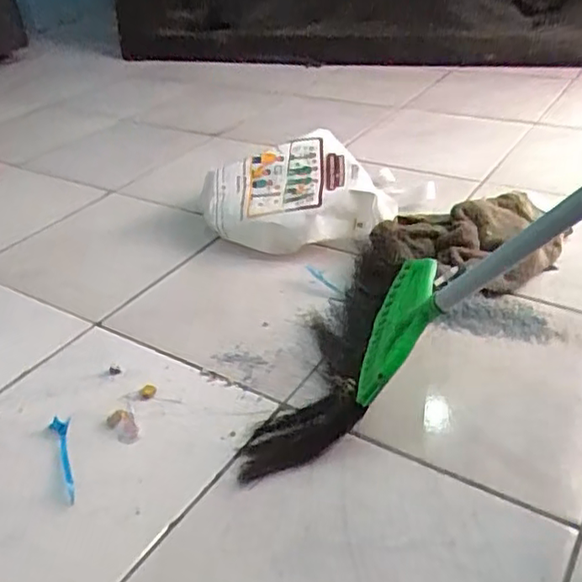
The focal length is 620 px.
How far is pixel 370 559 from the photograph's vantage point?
1.680 ft

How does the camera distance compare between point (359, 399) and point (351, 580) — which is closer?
point (351, 580)

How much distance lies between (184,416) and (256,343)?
14.3 cm

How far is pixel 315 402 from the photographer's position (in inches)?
25.64

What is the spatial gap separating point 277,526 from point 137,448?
0.576 feet

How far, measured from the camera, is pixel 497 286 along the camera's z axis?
0.803 metres

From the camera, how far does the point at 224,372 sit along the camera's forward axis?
2.366 feet

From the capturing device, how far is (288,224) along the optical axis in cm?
93.6

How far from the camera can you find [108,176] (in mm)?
1296

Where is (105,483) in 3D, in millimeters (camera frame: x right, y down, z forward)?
(-178, 184, 596)

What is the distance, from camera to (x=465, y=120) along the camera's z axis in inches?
56.10

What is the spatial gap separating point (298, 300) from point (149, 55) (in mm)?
1548

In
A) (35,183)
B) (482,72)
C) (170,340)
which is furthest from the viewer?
(482,72)

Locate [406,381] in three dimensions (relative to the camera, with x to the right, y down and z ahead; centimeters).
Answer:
(12.4, 9.7, 66.3)

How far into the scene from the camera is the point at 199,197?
1.031 metres

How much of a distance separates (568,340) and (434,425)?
0.231 meters

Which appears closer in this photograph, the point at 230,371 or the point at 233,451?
the point at 233,451

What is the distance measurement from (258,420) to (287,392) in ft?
0.156

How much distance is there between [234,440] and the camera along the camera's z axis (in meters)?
0.633

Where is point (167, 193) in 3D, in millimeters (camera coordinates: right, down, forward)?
(-223, -177, 1121)

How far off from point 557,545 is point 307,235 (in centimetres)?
54.8

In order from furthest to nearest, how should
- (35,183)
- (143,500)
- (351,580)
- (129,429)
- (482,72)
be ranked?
(482,72) > (35,183) > (129,429) > (143,500) > (351,580)

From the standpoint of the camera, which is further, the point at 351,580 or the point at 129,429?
the point at 129,429
